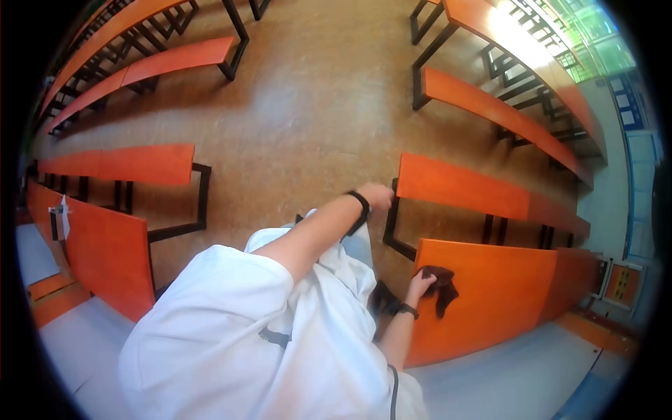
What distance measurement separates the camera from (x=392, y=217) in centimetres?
147.2

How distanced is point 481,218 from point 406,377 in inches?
65.42

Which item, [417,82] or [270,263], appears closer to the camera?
[270,263]

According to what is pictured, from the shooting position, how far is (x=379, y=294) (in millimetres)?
1381

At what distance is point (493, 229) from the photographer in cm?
152.9

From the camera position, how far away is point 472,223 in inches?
60.40

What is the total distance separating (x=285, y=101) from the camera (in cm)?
137.6

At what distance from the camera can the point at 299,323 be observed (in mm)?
218

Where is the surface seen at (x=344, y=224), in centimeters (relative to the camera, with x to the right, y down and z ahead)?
(0.5, 2.7, 39.2)

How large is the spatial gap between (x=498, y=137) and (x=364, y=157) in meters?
1.321

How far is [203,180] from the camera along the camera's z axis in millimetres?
1336

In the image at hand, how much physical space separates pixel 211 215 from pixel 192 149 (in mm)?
539

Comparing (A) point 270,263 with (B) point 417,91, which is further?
(B) point 417,91

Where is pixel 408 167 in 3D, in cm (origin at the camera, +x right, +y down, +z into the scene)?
(34.8, -22.3, 107.3)

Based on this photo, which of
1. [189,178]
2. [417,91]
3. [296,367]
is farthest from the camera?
[417,91]

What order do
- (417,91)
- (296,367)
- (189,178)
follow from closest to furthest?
(296,367) → (189,178) → (417,91)

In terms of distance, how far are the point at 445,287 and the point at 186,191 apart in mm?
1684

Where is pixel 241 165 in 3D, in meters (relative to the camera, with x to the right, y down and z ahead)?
(-0.703, -0.315, 1.375)

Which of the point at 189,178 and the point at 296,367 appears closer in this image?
the point at 296,367

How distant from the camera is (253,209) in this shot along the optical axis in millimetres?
1384

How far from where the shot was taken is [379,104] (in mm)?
1468

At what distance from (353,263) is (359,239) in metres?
0.199

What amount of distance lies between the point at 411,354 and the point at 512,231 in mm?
1593
